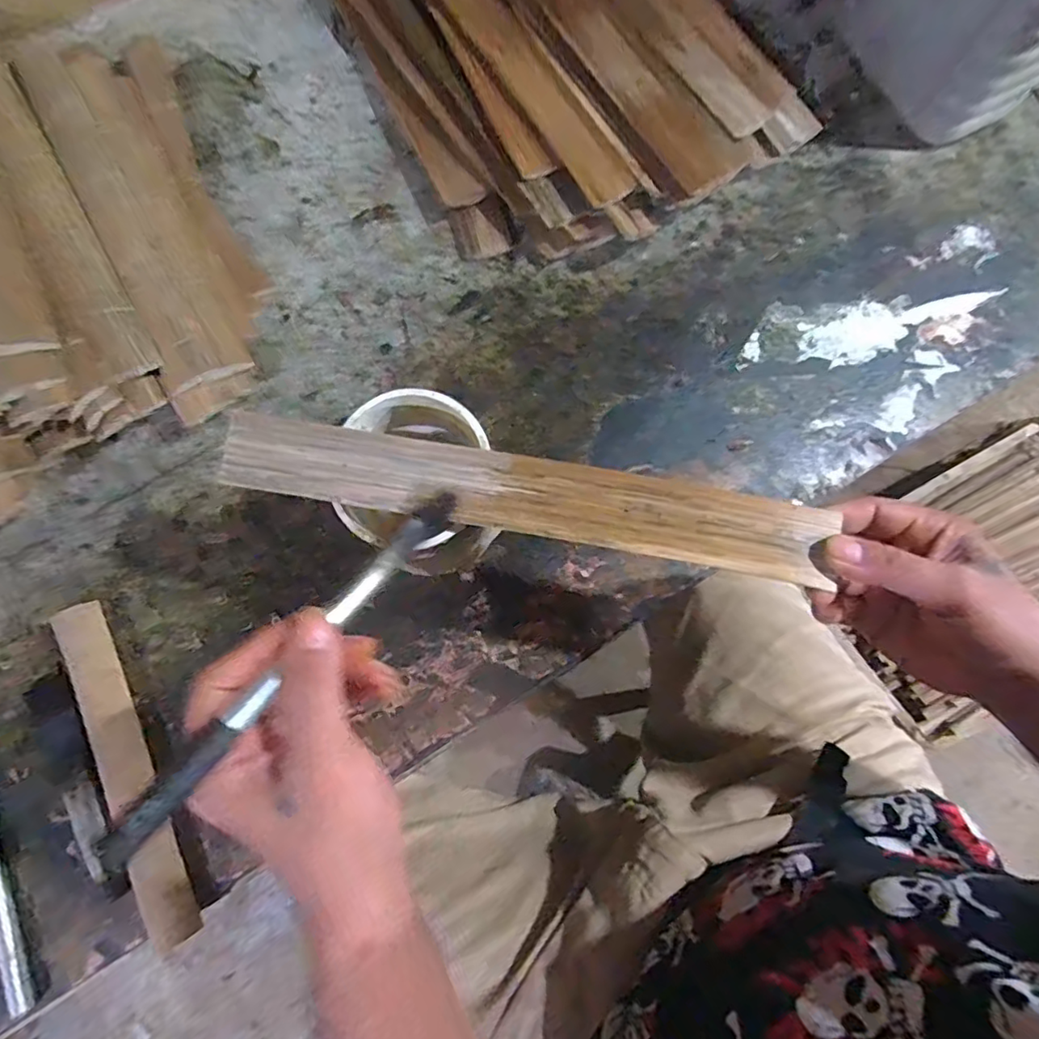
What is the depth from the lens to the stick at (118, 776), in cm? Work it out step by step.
Edge pixels: (73, 605), (180, 944)
Physical size parallel to the image plane ~ 24.1 cm
Size in the image = sqrt((180 - 73)**2 + (944 - 605)**2) = 355 px
Focal length ~ 580 px
Distance = focal length * physical size / size in the image = 580 * 24.1 / 355 = 39.4 cm
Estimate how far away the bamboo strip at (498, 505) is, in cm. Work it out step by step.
Edge pixels: (226, 437), (821, 541)
Physical size parallel to the image plane ~ 33.4 cm
Size in the image = sqrt((821 - 226)**2 + (541 - 437)**2) = 604 px
Distance = focal length * physical size / size in the image = 580 * 33.4 / 604 = 32.1 cm
